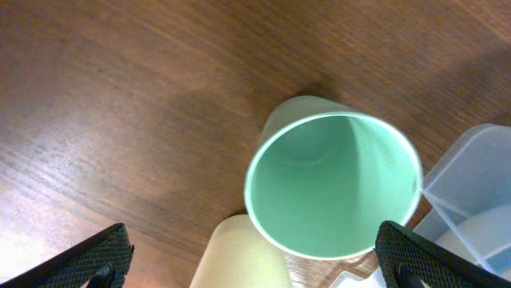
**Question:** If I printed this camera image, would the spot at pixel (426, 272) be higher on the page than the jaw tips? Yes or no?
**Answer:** no

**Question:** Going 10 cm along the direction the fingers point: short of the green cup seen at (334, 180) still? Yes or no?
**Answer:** no

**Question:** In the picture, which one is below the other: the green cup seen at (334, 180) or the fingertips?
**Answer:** the fingertips

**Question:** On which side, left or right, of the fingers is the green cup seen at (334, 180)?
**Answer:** right

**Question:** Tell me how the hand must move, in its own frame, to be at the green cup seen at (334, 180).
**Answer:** right: 5.3 cm, down: 2.6 cm and forward: 7.5 cm

